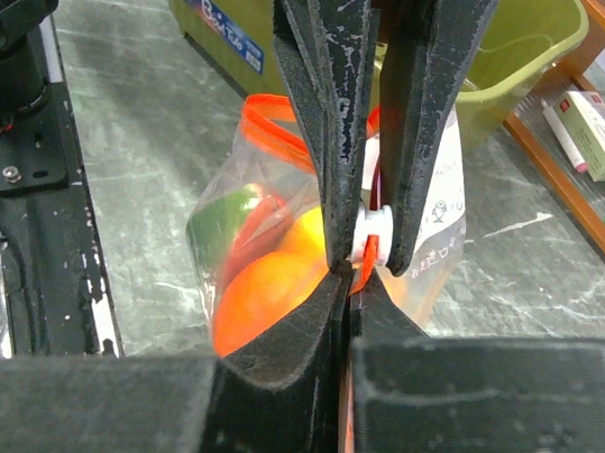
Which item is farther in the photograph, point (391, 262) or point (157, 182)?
point (157, 182)

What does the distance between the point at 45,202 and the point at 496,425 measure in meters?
0.434

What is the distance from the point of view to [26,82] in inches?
16.18

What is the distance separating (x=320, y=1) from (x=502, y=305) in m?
0.395

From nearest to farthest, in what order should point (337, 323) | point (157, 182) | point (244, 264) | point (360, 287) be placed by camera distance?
point (337, 323), point (360, 287), point (244, 264), point (157, 182)

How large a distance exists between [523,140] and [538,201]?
0.234ft

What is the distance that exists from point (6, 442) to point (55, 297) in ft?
1.225

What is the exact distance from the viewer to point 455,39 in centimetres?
10.1

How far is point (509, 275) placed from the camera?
0.449 m

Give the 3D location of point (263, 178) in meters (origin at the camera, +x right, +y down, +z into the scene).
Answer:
(-0.015, -0.020, 0.206)

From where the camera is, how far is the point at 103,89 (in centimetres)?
47.8

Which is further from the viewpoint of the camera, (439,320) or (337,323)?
(439,320)

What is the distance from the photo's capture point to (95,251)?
1.293ft

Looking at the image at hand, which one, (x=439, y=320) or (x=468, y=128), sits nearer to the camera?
(x=468, y=128)

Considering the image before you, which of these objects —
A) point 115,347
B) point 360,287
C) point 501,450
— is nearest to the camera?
point 501,450

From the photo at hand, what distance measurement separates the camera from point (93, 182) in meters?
0.425

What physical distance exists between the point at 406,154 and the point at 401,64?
0.072 feet

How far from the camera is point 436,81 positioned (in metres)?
0.105

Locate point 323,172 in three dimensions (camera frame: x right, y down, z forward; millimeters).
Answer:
(6, -14, 124)

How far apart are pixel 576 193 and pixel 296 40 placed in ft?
1.513

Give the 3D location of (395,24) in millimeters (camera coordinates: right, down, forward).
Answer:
(23, -50, 117)

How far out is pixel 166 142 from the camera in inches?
18.04

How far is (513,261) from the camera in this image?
18.05 inches
